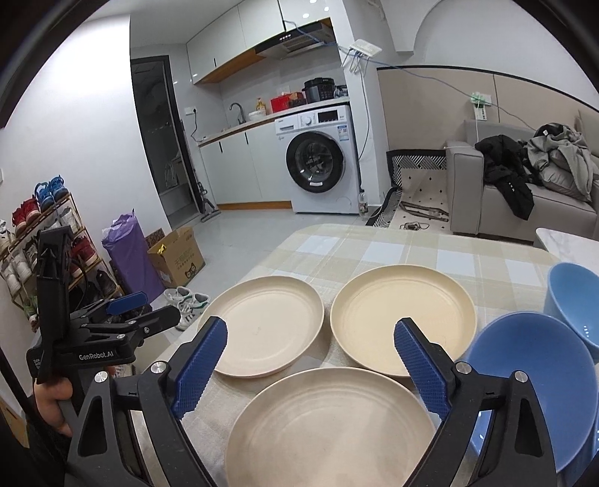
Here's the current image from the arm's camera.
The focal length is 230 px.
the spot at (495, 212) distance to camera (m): 1.07
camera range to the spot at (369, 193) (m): 1.75
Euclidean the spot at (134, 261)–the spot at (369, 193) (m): 1.80
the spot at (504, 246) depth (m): 0.39
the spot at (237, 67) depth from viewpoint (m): 1.96
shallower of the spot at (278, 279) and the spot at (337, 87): spot at (278, 279)
